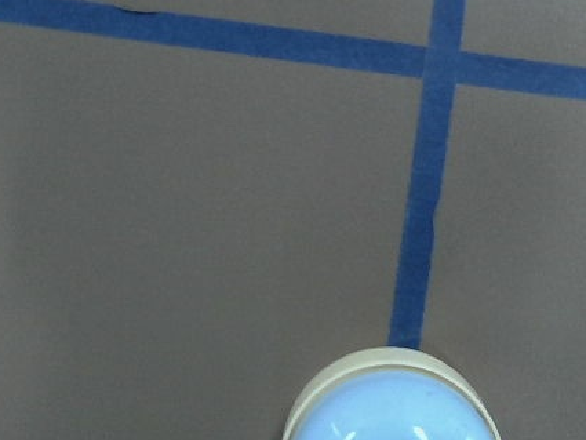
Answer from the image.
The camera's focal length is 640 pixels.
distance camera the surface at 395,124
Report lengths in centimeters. It's 19.5 centimeters away.
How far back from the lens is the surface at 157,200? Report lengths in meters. Estimated at 0.203 meters.
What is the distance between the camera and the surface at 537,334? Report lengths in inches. It's about 7.6 inches away.
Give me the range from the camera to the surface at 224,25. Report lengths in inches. 7.8 inches, roughly.
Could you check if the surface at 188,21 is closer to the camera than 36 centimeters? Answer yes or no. Yes.
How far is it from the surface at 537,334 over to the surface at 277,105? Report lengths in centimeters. Close to 10.7 centimeters.
